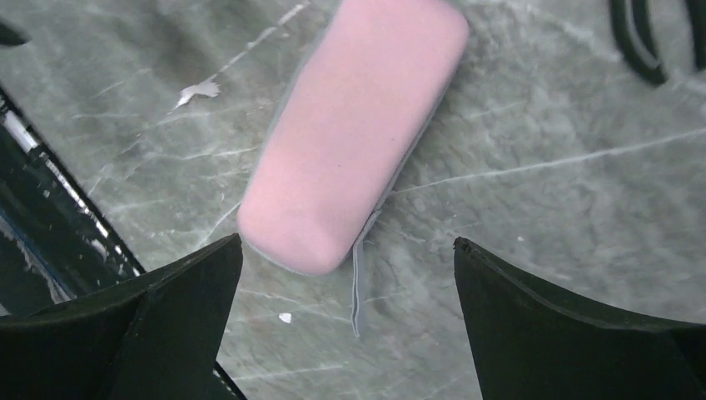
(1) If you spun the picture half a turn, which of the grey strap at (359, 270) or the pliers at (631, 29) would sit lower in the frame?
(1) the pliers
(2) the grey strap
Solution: (1) the pliers
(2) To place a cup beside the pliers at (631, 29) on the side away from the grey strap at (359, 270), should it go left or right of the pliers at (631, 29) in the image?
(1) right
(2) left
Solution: (1) right
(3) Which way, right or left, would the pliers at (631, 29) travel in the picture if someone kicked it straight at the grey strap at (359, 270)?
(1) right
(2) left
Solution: (2) left
